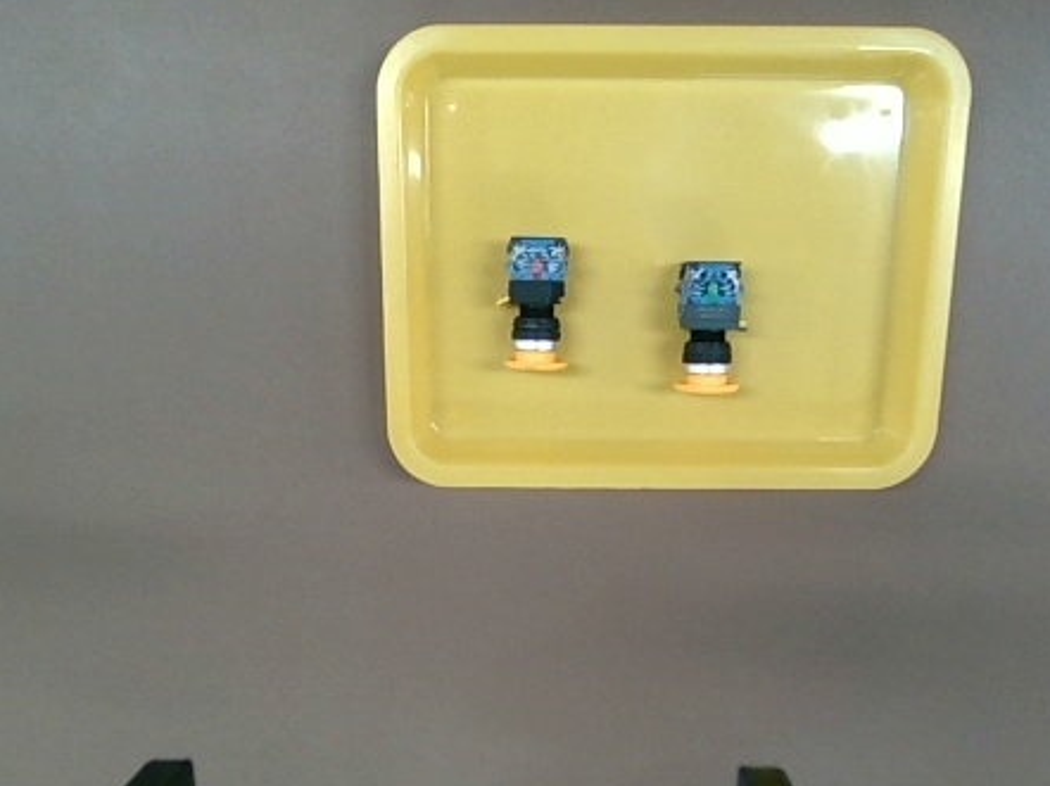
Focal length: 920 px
From the image, the width of the tray is estimated at 33.6 centimeters.
The distance between the lens and the tray is 54.9 centimeters.
